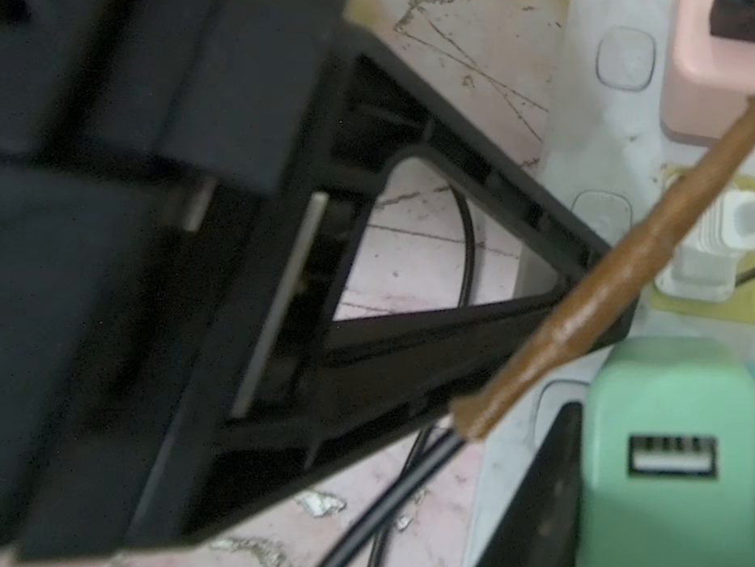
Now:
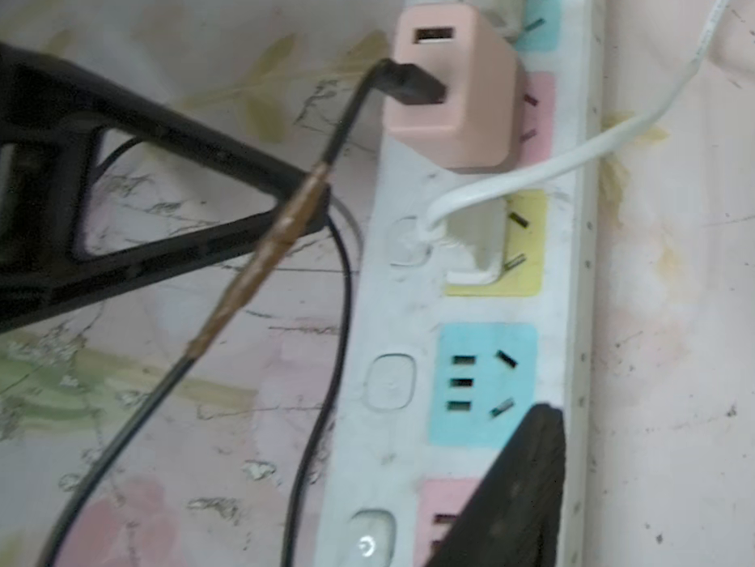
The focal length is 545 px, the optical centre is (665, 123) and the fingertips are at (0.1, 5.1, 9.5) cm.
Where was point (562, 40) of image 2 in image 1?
out of view
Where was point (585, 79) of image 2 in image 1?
out of view
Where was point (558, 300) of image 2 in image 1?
out of view
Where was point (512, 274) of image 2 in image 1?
[743, 293]
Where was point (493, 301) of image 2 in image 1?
[717, 326]
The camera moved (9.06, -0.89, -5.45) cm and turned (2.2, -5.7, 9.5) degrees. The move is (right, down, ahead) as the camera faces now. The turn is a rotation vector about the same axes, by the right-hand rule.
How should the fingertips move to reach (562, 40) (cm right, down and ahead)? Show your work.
Same point in image 1: out of view, so can't triangulate
Estimated depth ≈ 21.0 cm
Right of the camera ≈ -4.0 cm
Down from the camera ≈ -3.0 cm
From the fingertips = (right, down, depth) − fingertips = (-4.0, -3.0, 21.0) − (0.1, 5.1, 9.5) = (-4.1, -8.1, 11.5) cm
Between the fingers? no
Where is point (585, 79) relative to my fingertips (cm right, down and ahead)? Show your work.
Same point in image 1: out of view, so can't triangulate
Estimated depth ≈ 20.6 cm
Right of the camera ≈ -3.0 cm
Down from the camera ≈ -1.5 cm
From the fingertips = (right, down, depth) − fingertips = (-3.0, -1.5, 20.6) − (0.1, 5.1, 9.5) = (-3.1, -6.6, 11.1) cm
Between the fingers? no
